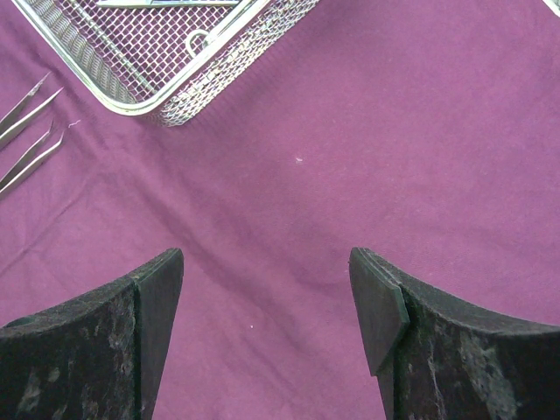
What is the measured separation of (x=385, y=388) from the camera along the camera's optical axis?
10.4 centimetres

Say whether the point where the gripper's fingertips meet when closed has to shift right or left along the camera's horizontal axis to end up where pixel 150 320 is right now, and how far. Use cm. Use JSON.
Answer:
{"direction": "left", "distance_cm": 3.5}

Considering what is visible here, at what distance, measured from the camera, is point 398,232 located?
252 mm

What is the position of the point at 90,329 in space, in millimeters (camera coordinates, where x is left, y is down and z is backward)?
(42, 26, -75)

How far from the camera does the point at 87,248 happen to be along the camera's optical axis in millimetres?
270

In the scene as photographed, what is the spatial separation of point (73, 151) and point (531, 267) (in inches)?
13.98

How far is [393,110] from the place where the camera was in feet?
0.828

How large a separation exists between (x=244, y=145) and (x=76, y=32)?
15.1 cm

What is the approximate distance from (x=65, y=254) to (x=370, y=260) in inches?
9.92

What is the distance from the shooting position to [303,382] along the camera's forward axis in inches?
10.13

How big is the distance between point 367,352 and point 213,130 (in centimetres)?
19.6

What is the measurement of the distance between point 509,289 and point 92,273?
315 millimetres

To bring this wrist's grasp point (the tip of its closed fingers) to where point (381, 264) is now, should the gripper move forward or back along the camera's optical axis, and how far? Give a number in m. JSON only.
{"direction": "back", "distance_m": 0.030}

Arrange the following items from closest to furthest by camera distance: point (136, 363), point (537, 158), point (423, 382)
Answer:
1. point (423, 382)
2. point (136, 363)
3. point (537, 158)

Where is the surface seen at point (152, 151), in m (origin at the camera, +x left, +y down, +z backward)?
(0.099, -0.046, -0.264)

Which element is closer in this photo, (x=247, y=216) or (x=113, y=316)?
(x=113, y=316)

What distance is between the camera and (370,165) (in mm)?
254

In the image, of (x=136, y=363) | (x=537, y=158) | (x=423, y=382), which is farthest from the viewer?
(x=537, y=158)

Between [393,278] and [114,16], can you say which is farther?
[114,16]

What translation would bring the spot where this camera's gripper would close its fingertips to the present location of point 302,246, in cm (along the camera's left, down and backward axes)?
(-2.2, 0.8, -10.8)

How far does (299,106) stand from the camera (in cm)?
25.8

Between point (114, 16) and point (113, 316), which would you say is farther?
point (114, 16)

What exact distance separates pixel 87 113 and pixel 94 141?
0.023m

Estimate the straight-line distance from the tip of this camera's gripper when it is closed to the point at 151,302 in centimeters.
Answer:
5.3

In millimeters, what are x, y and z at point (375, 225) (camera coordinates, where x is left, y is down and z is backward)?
(-69, 10, -253)

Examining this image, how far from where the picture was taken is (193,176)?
26.3 centimetres

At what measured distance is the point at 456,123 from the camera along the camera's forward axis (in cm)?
24.9
